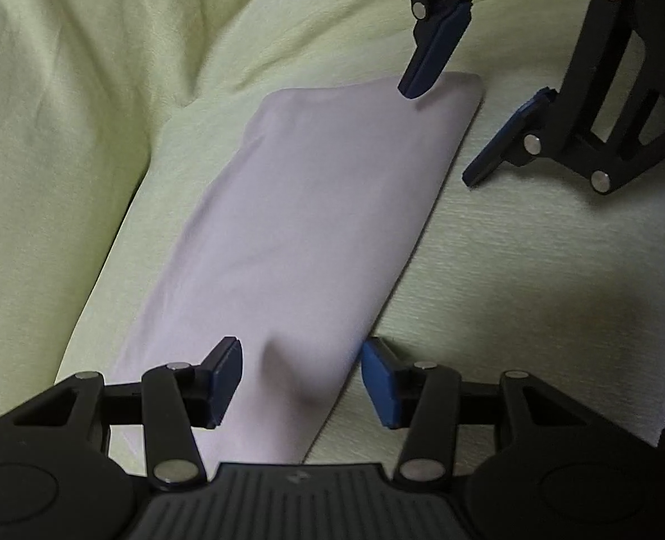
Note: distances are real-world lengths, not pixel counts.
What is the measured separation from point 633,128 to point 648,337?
0.066 meters

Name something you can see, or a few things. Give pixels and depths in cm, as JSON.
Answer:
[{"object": "folded pale lilac garment", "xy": [328, 220], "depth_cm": 22.3}, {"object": "green-covered sofa seat", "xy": [541, 289], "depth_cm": 14.3}]

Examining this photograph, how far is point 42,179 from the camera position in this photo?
18.99 inches

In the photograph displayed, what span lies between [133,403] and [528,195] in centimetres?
16.2

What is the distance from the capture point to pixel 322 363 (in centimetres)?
18.7

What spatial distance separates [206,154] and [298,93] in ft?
0.593

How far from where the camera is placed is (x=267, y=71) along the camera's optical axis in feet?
1.426

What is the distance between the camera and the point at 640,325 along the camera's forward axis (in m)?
0.113

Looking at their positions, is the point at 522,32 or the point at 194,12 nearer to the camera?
the point at 522,32

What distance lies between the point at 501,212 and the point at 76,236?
0.570 meters

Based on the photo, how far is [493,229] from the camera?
16.7 centimetres

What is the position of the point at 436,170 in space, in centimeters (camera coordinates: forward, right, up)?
(19.7, 5.1, 4.8)

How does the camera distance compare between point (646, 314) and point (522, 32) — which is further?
point (522, 32)

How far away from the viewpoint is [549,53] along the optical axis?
7.07 inches

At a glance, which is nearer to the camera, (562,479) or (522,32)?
(562,479)

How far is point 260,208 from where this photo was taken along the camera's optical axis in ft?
0.872

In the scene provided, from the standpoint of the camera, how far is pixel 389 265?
192 millimetres

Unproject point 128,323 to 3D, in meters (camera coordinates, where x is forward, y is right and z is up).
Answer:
(0.390, -0.205, -0.055)
